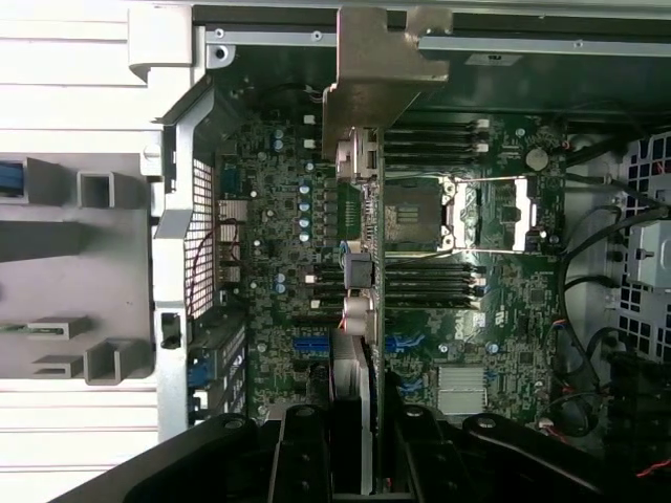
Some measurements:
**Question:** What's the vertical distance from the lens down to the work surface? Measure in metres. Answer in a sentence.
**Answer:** The lens's height over the work surface is 0.381 meters.

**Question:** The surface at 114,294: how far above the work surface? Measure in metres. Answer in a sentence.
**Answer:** Relative to the work surface, the height of the surface at 114,294 is 0.000 meters.

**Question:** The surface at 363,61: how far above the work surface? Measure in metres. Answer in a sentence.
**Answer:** The surface at 363,61 is 0.287 meters above the work surface.

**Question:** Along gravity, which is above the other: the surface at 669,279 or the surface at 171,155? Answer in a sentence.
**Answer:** The one that's higher is the surface at 171,155.

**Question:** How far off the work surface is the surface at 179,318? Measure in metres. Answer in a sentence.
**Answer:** Measured up from the work surface, the surface at 179,318 is at 0.164 meters.

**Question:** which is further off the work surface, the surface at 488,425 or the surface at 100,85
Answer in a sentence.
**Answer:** The one that's higher is the surface at 488,425.

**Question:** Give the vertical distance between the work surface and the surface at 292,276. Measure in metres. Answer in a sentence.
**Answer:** The surface at 292,276 is 0.015 meters above the work surface.

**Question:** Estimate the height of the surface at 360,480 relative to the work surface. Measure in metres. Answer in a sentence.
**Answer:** The surface at 360,480 is 0.272 meters above the work surface.

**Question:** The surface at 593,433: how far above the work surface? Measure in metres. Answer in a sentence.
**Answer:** Measured up from the work surface, the surface at 593,433 is at 0.021 meters.

